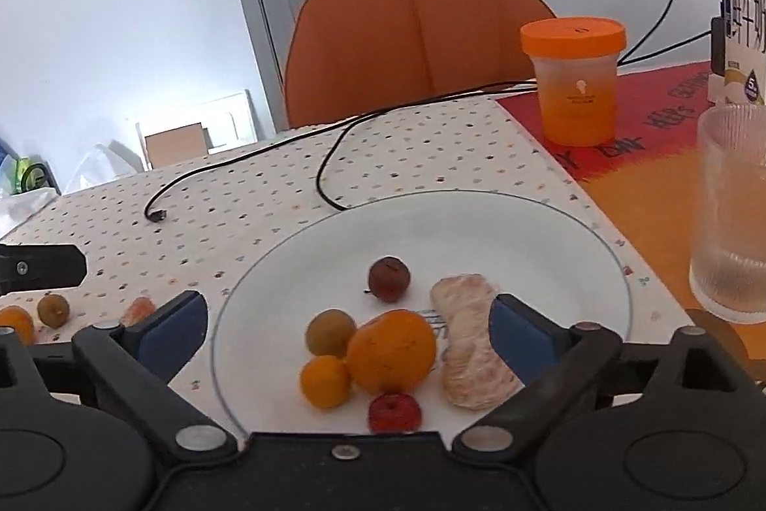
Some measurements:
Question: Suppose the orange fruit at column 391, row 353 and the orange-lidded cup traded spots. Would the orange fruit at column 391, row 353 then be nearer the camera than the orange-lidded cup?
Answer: No.

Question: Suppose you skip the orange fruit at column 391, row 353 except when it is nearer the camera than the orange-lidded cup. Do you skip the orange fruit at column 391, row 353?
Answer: No.

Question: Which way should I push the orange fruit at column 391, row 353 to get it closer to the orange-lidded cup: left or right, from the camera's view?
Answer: Right.

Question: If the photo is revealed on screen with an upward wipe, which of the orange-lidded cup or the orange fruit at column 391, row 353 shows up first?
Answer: The orange fruit.

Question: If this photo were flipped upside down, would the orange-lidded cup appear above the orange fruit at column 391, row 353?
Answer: No.

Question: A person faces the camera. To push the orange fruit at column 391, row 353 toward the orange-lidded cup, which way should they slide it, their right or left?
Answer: Left.

